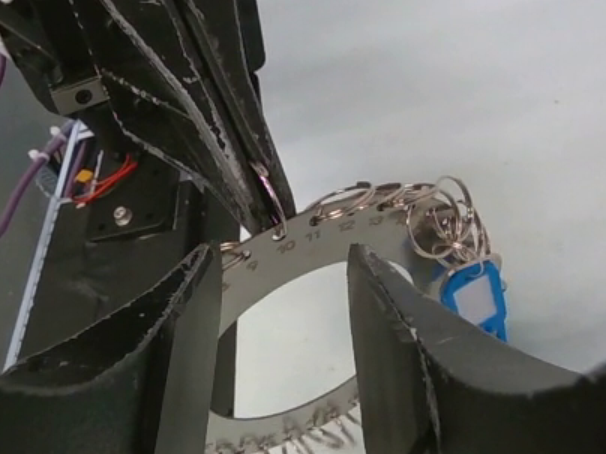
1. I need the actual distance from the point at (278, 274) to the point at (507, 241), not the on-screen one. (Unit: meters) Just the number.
0.201
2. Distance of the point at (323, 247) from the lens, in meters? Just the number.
0.179
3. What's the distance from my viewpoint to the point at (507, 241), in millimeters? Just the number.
335
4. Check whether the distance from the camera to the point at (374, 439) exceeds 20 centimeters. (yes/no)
no
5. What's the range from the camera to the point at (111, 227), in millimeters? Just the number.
432
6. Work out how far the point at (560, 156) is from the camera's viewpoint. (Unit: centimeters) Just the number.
35.3
